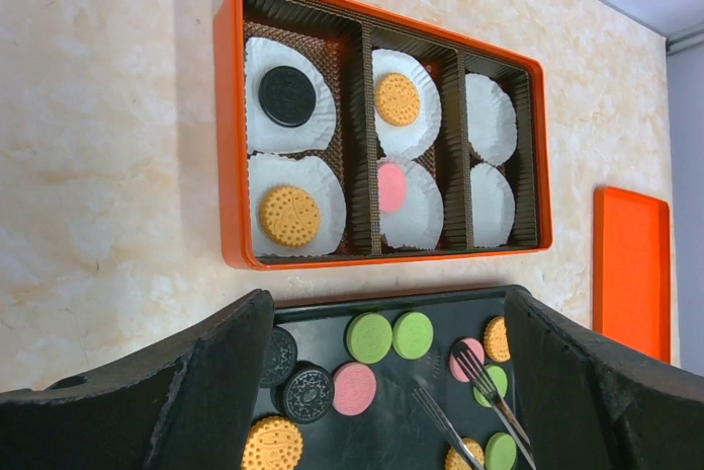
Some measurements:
end effector to the white paper liner at 276,139 axial	0.202 m.
the white paper liner at 276,139 L/R of the jaws	Left.
the shallow black plastic tray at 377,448 depth estimate	0.395 m.
fingertip plane to the green cookie at 368,331	0.108 m.
